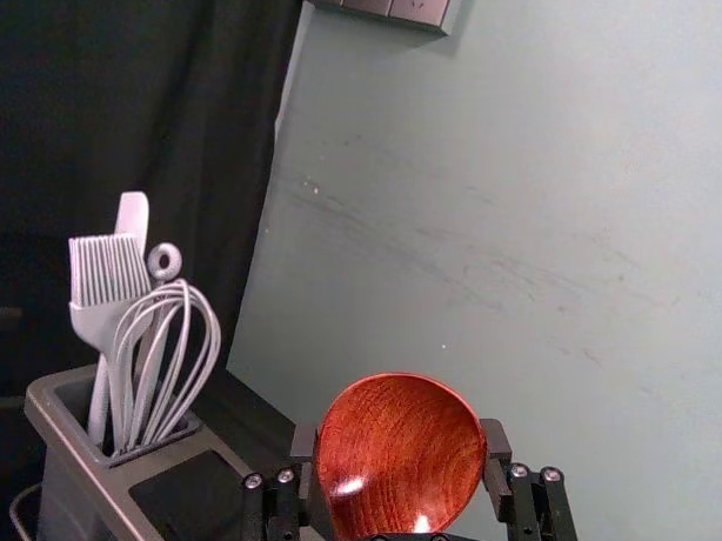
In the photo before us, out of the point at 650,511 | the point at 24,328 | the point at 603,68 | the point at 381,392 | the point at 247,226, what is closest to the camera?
the point at 381,392

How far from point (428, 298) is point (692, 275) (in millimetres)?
351

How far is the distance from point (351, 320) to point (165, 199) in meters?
0.398

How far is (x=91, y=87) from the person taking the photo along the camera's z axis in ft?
2.222

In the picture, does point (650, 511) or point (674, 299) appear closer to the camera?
point (674, 299)

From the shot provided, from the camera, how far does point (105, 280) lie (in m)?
0.217

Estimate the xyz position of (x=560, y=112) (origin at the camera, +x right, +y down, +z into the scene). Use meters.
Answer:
(0.261, -0.208, 0.600)

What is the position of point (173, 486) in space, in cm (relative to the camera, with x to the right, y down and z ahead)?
(-8.6, 9.9, 21.2)

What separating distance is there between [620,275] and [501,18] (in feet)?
1.245

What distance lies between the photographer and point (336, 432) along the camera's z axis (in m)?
0.159

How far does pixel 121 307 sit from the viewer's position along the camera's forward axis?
224 mm

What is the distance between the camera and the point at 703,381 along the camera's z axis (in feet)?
1.816

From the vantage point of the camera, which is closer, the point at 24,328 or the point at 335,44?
the point at 24,328

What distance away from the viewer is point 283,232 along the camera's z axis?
2.914 ft

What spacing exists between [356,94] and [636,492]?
28.15 inches

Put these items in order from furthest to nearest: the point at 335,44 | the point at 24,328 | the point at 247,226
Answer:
the point at 247,226
the point at 335,44
the point at 24,328

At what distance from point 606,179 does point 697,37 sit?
0.577 ft

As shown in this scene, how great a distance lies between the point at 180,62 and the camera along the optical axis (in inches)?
28.98

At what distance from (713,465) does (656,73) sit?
0.479 meters

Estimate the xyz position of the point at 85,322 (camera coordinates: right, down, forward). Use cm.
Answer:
(-12.8, 2.4, 21.4)

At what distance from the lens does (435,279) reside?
2.397ft

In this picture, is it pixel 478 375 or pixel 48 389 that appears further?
pixel 478 375

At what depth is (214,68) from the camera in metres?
0.767
